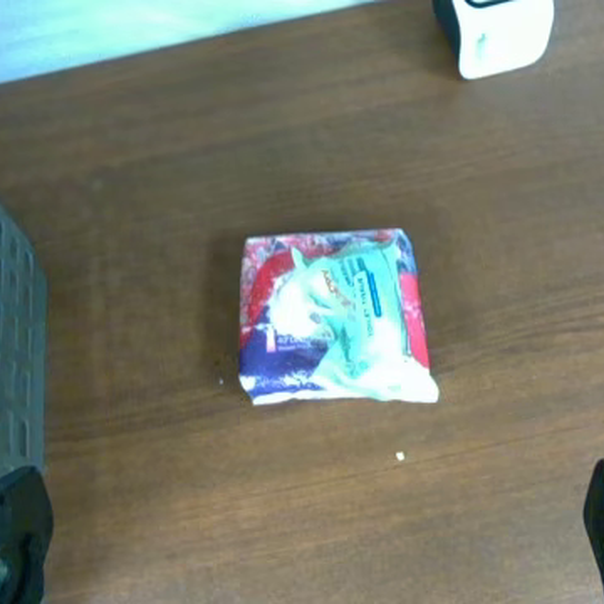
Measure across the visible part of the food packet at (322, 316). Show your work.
Actual size ≈ 13.0 cm
Edges: (240, 317), (419, 315)
Size in pixels = √((419 − 240)² + (317 − 315)²) = 179 px
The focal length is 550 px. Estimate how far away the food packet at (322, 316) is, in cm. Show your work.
Depth = focal length × actual size / size in pixels = 550 × 13.0 / 179 = 39.9 cm
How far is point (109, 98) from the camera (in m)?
0.57
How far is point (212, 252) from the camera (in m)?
0.49
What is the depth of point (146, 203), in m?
0.51
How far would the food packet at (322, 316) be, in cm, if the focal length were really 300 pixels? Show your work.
Depth = focal length × actual size / size in pixels = 300 × 13.0 / 179 = 21.8 cm
